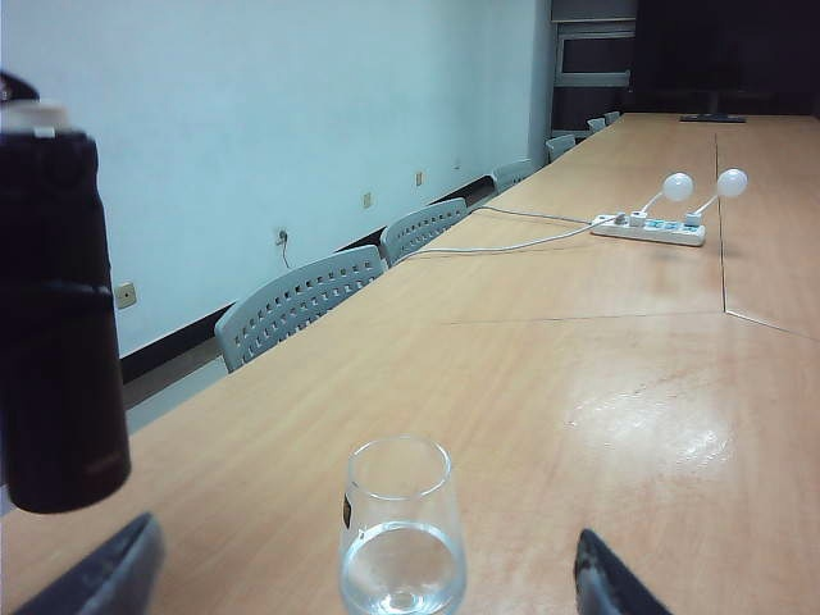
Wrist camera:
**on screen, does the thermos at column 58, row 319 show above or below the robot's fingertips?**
Above.

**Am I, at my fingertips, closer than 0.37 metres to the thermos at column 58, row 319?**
Yes.

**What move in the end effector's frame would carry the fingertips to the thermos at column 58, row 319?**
0.173 metres to the left, then 0.076 metres down, then 0.178 metres forward.

